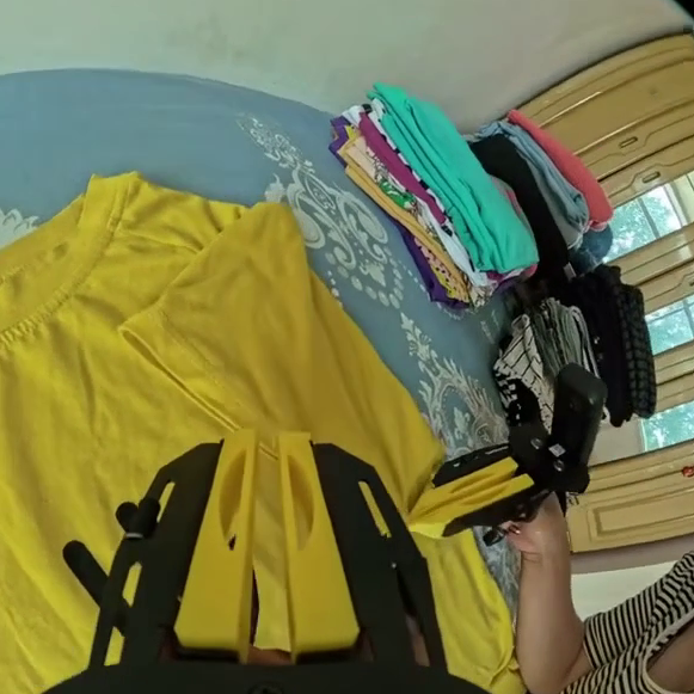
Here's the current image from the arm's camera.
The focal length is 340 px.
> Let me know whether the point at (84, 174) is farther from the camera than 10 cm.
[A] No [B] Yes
[B] Yes
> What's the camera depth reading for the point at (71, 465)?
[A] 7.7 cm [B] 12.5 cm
[B] 12.5 cm
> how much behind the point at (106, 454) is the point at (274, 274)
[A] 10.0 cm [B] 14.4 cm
[B] 14.4 cm
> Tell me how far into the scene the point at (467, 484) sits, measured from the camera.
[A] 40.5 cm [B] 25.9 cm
[B] 25.9 cm
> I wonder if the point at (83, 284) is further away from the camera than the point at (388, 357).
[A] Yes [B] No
[B] No
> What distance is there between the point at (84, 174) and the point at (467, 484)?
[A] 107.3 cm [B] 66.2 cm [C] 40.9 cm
[C] 40.9 cm
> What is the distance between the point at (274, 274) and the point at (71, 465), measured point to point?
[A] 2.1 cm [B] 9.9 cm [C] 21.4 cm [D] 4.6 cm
[C] 21.4 cm
